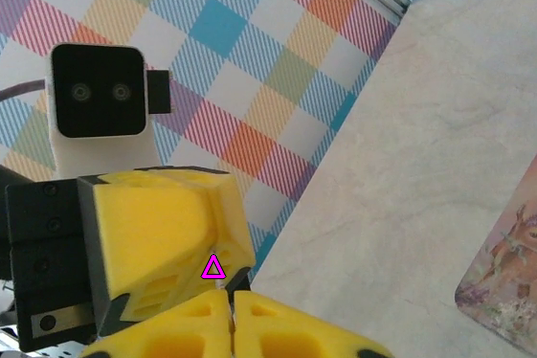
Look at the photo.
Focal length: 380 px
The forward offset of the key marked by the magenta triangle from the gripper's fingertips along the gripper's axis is 1.6 centimeters.
